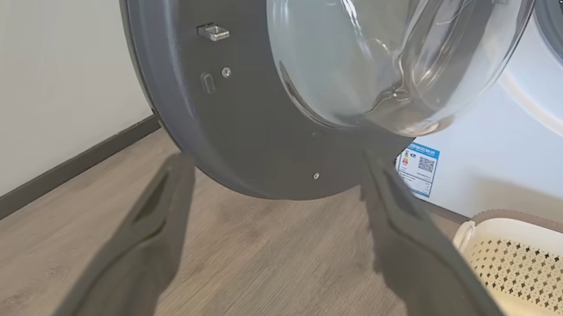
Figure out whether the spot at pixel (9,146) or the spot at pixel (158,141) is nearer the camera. The spot at pixel (9,146).
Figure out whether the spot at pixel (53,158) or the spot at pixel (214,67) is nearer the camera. The spot at pixel (214,67).
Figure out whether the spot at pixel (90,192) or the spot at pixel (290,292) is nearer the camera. The spot at pixel (290,292).
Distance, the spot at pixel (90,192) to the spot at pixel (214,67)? 31.7 inches.
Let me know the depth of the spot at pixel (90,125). 40.3 inches.
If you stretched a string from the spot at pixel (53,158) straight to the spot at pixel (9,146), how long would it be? 4.1 inches.
